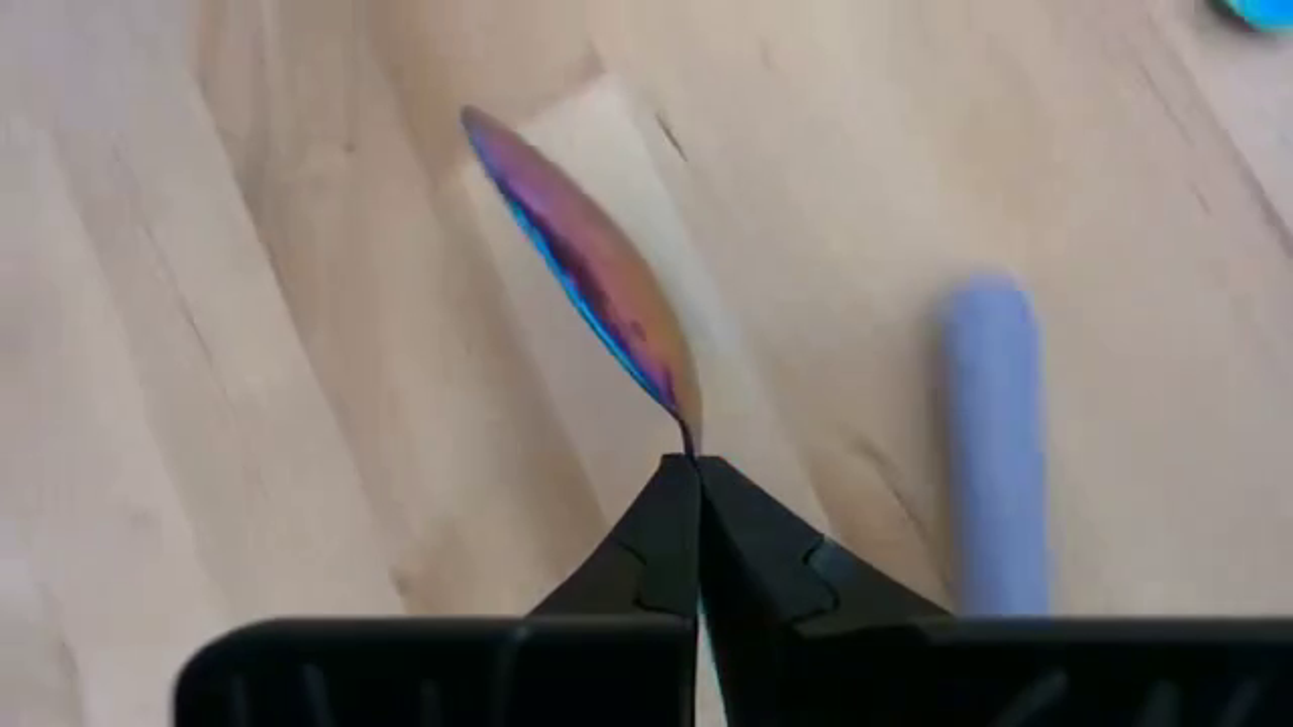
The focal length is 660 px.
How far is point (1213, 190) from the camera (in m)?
0.12
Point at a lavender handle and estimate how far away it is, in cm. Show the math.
Location: (990, 326)
Edge pixels: (953, 448), (1041, 444)
Apparent size = √((1041 - 953)² + (448 - 444)²) = 88 px
Real size ≈ 1.6 cm
Depth = focal length · real size / apparent size = 660 · 1.6 / 88 = 12.0 cm
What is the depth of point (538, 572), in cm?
13.9
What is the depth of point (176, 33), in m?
0.17
